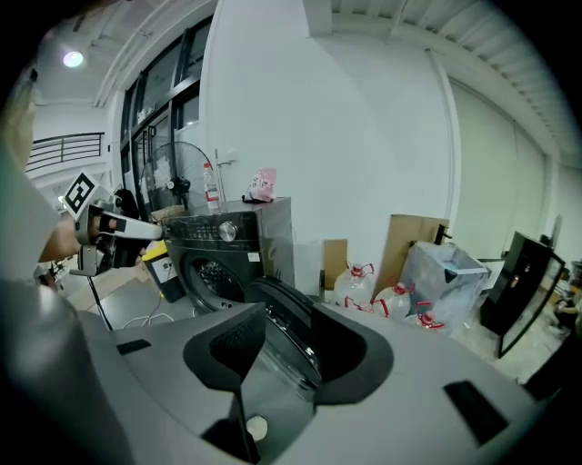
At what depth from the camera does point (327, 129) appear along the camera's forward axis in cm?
86.4

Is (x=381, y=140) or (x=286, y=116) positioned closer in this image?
(x=381, y=140)

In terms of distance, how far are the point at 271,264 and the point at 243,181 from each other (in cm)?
90.6

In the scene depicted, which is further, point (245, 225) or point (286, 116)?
point (286, 116)

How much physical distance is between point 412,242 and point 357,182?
71.0cm

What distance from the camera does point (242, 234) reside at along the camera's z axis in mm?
436

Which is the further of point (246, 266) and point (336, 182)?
point (336, 182)

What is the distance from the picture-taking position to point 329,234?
1111 millimetres

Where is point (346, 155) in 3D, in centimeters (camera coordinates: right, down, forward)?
(43.7, -59.8, 89.8)

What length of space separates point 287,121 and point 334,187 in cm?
65.2

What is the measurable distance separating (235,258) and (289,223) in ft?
1.43

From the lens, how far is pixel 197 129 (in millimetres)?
1356

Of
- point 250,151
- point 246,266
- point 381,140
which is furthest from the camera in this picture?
point 250,151

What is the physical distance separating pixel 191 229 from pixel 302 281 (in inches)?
34.97

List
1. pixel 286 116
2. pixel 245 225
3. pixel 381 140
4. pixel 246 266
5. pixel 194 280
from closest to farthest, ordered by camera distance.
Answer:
pixel 245 225 < pixel 246 266 < pixel 194 280 < pixel 381 140 < pixel 286 116

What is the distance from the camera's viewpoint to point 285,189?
1074mm

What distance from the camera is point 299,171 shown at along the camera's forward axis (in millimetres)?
1009

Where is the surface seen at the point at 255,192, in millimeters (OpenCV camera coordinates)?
(-159, -206, 626)

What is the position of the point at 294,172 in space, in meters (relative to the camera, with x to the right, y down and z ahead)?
(0.044, -0.498, 1.020)

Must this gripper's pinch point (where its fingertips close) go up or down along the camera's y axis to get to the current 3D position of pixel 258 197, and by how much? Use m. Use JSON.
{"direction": "up", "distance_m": 0.229}

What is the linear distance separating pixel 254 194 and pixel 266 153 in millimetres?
614

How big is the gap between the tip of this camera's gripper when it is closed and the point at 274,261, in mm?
472

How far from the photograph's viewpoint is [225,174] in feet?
3.78

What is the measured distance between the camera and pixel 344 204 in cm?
101.4

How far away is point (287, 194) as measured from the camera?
108.4 centimetres

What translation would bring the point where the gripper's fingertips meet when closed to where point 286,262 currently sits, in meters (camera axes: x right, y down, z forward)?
(-0.003, 0.104, 0.689)

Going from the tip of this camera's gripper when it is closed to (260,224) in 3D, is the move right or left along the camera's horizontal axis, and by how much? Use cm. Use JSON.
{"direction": "left", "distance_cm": 8.3}
